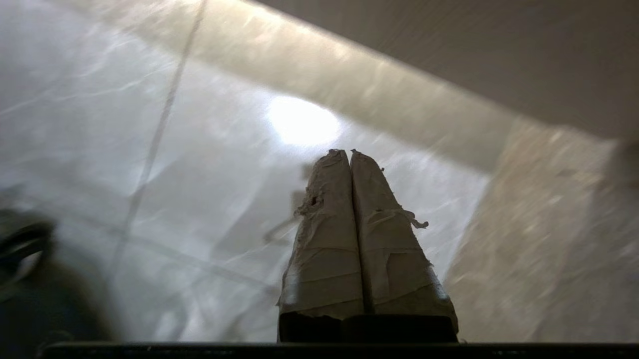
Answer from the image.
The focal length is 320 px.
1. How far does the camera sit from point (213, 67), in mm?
504 millimetres
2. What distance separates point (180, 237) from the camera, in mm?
544 millimetres
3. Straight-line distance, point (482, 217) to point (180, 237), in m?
0.510 metres
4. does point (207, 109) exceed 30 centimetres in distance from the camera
yes
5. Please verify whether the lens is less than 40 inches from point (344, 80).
yes
